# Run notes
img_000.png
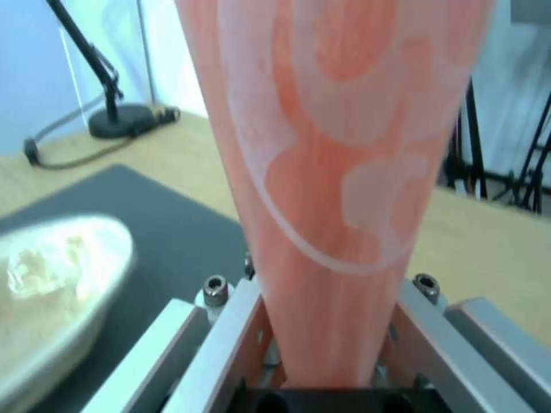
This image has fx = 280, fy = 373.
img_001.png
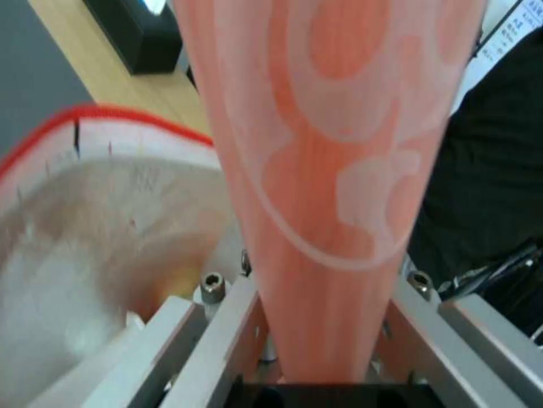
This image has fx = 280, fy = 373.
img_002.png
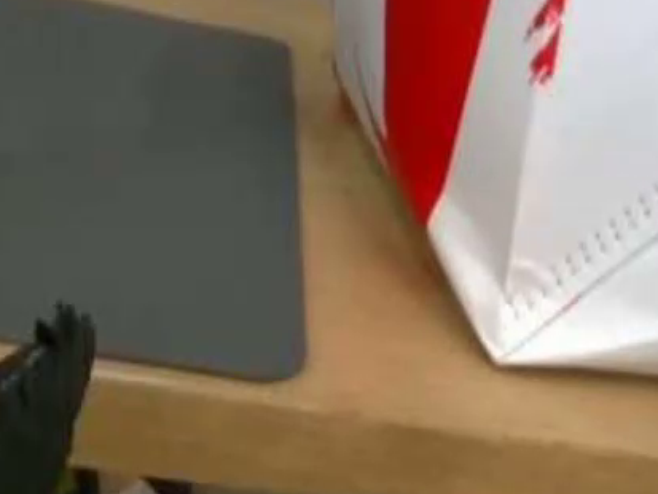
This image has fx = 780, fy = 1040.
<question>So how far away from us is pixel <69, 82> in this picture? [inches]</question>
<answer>15.4 inches</answer>
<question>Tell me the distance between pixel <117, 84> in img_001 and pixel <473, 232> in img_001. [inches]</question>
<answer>31.9 inches</answer>
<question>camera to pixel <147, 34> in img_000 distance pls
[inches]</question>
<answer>28.7 inches</answer>
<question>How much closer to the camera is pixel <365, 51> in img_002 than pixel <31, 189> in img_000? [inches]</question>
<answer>4.1 inches</answer>
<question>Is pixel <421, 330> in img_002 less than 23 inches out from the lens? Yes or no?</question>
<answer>Yes</answer>
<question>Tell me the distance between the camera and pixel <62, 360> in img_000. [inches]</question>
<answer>8.4 inches</answer>
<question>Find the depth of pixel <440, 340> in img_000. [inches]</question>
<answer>2.6 inches</answer>
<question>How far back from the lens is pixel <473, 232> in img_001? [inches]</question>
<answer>24.7 inches</answer>
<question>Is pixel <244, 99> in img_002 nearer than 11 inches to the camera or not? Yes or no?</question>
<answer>No</answer>
